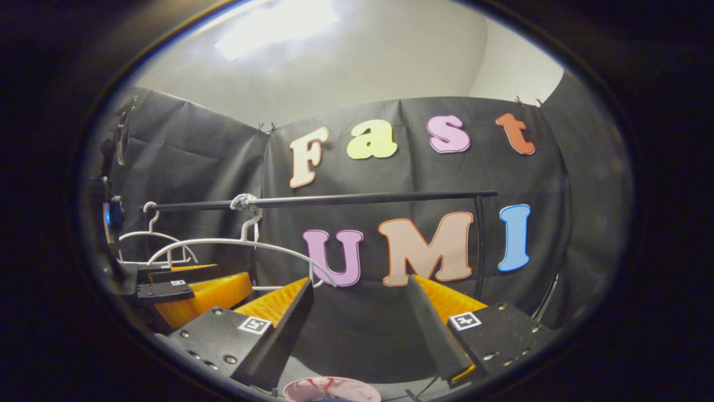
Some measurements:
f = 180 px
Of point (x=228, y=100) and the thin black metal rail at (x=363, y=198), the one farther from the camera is point (x=228, y=100).
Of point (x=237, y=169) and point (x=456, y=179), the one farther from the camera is point (x=237, y=169).
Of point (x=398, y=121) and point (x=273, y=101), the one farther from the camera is point (x=273, y=101).
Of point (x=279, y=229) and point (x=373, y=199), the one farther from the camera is point (x=279, y=229).
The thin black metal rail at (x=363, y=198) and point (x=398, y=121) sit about 681 millimetres from each other.
